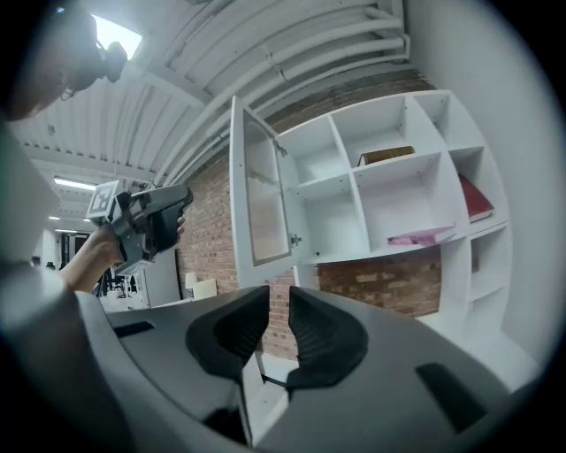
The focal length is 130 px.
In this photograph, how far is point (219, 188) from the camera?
133.8cm

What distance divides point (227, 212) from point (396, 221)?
129.5cm

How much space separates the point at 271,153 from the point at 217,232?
1061 millimetres

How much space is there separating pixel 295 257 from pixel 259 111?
1267mm

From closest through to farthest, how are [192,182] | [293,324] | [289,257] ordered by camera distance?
1. [293,324]
2. [289,257]
3. [192,182]

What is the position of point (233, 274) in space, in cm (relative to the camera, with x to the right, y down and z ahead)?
(-45.3, 47.6, 115.3)

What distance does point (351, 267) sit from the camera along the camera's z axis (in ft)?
2.306

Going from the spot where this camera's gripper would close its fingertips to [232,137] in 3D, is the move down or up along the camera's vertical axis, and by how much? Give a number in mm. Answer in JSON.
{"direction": "up", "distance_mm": 307}

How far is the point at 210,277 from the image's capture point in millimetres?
1322

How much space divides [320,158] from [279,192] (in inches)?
16.73

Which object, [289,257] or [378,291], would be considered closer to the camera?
[289,257]

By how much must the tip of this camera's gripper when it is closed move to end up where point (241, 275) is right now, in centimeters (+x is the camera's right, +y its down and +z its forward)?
(-8.5, 6.7, 18.3)

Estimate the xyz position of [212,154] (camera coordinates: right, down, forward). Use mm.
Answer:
(-890, -885, 1499)

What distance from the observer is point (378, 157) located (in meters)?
0.405

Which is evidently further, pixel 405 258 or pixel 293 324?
pixel 405 258

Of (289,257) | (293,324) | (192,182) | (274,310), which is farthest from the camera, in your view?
(192,182)

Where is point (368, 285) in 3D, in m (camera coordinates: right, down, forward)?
(0.491, 0.354, 0.647)

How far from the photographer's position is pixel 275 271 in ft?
1.316

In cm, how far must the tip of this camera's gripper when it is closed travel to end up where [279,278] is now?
89.1

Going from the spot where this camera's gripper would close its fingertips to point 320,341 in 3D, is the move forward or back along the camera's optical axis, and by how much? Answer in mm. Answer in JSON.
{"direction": "back", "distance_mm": 39}

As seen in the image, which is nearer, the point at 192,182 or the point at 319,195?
the point at 319,195

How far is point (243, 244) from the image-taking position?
1.033 feet

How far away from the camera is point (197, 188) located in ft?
5.253

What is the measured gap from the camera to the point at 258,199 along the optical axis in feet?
1.316

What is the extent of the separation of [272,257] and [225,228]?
0.988m

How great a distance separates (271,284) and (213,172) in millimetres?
1388

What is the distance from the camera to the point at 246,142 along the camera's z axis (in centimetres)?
39.5
